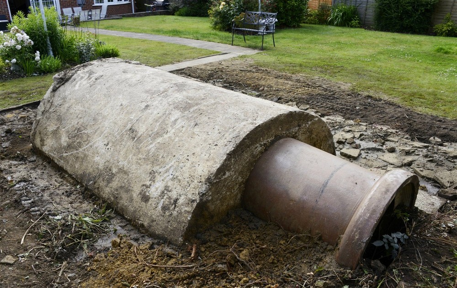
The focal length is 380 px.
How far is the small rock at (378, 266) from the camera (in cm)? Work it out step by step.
Edge pixels: (371, 260), (383, 271)
Actual size ~ 9.3 cm
Size in the image = sqrt((383 - 371)**2 + (271 - 260)**2) = 16 px
Depth = focal length * actual size / size in the image = 380 * 9.3 / 16 = 220.9 cm
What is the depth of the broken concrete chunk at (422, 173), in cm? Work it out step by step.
Edge pixels: (412, 169), (434, 175)
Actual size ~ 24.4 cm
Size in the image = sqrt((434 - 412)**2 + (175 - 169)**2) = 23 px
Depth = focal length * actual size / size in the image = 380 * 24.4 / 23 = 403.1 cm
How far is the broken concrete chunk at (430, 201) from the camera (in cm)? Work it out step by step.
Edge pixels: (418, 191), (445, 202)
Actual size ~ 27.0 cm
Size in the image = sqrt((445 - 418)**2 + (202 - 191)**2) = 29 px
Depth = focal length * actual size / size in the image = 380 * 27.0 / 29 = 353.8 cm
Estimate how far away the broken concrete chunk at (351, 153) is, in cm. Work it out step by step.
Edge pixels: (339, 151), (360, 154)
Actual size ~ 24.8 cm
Size in the image = sqrt((360 - 339)**2 + (154 - 151)**2) = 21 px
Depth = focal length * actual size / size in the image = 380 * 24.8 / 21 = 448.8 cm
